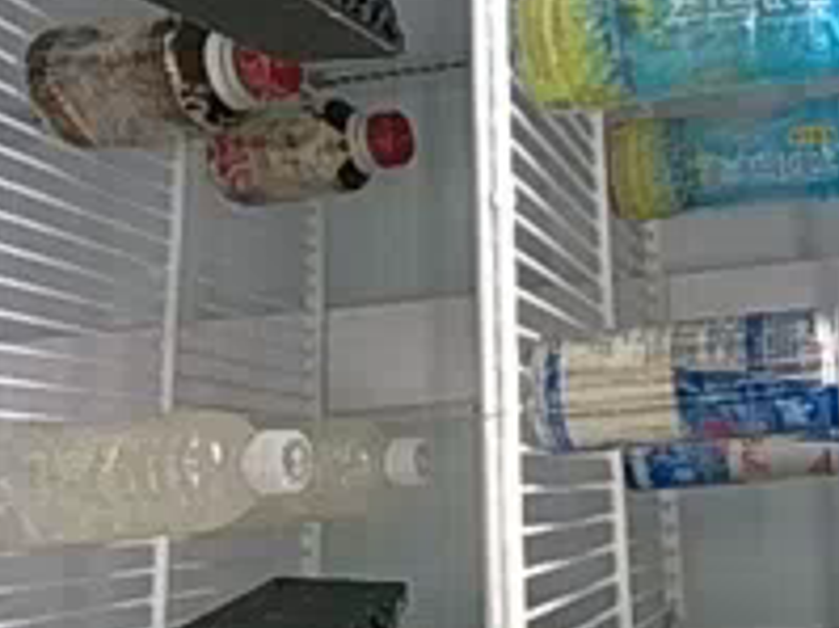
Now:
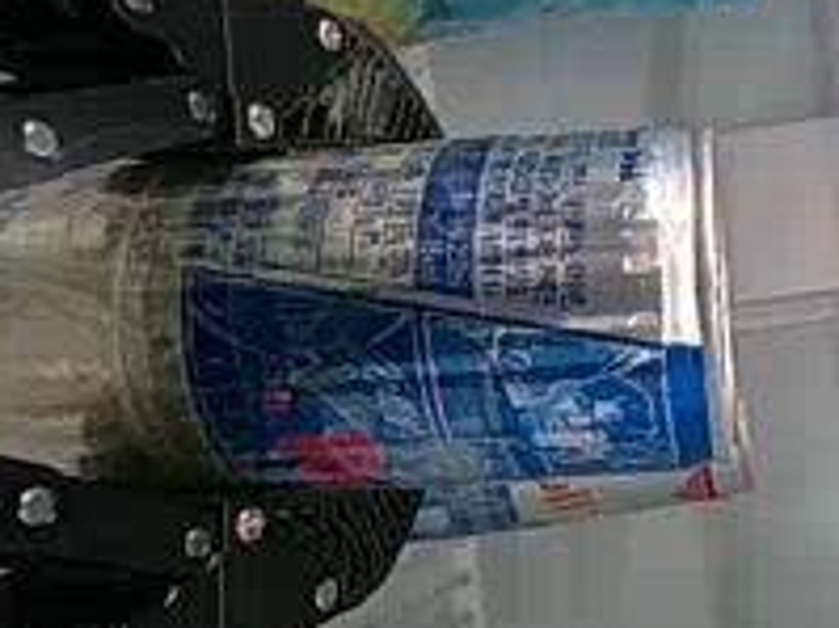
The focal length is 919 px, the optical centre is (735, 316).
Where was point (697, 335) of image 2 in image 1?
[836, 381]
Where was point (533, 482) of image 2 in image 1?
[778, 432]
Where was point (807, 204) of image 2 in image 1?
out of view
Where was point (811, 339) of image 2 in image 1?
out of view
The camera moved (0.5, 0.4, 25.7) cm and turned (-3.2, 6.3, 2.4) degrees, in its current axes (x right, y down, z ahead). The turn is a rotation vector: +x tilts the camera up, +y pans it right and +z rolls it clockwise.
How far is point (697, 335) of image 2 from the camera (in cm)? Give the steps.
Match in image 1: (836, 381)
Lens distortion: small
Corrected for the turn = (836, 381) rotated by (3.2, -6.3, -2.4) degrees = (736, 327)
Shift in x = 736 - 697 = 39 px
Pixels from centre = 736 - 735 = 1 px
Depth = (focal length * move right - pixels from centre * move ahead) / shift = (919 * 0.5 - 1 * 25.7) / 39 = (459.5 - 25.7) / 39 = 433.8 / 39 = 11.1 cm
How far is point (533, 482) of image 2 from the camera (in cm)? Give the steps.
Match in image 1: (778, 432)
Lens distortion: small
Corrected for the turn = (778, 432) rotated by (3.2, -6.3, -2.4) degrees = (681, 380)
Shift in x = 681 - 533 = 148 px
Pixels from centre = 681 - 735 = -54 px
Depth = (focal length * move right - pixels from centre * move ahead) / shift = (919 * 0.5 - (-54) * 25.7) / 148 = (459.5 - (-1387.8)) / 148 = 1847.3 / 148 = 12.5 cm
